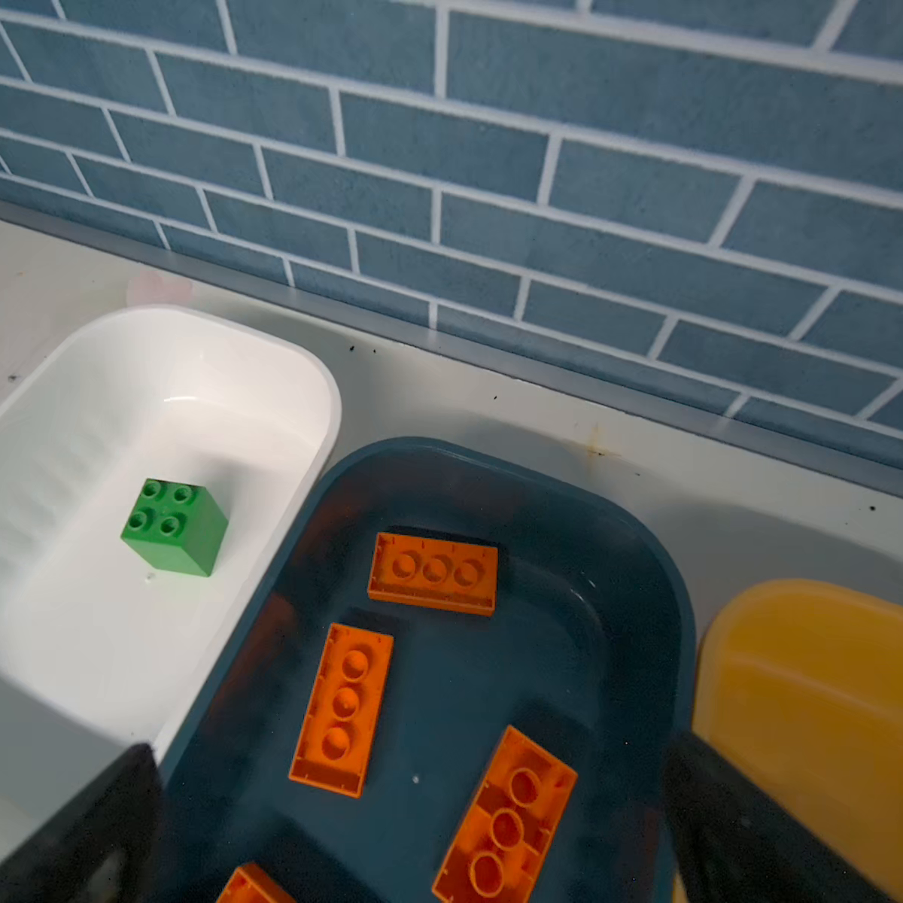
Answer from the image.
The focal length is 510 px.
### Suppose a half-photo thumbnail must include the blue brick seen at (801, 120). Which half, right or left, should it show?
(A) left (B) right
B

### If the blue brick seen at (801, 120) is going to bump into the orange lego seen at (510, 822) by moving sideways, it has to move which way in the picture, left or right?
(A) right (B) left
B

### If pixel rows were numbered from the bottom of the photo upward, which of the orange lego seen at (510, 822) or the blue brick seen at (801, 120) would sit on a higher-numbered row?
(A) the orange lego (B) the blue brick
B

